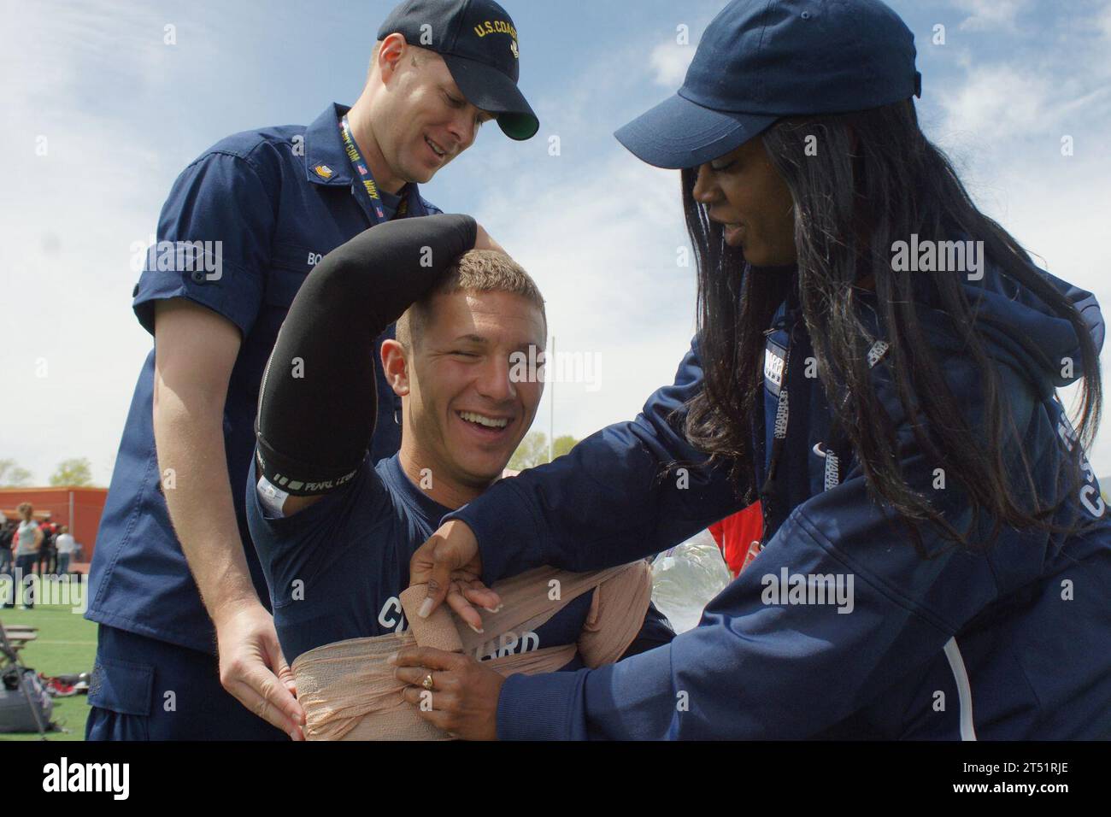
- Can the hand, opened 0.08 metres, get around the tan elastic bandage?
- No.
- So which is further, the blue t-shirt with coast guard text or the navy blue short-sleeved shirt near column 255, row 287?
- The navy blue short-sleeved shirt.
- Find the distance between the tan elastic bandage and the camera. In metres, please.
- ~1.43 metres.
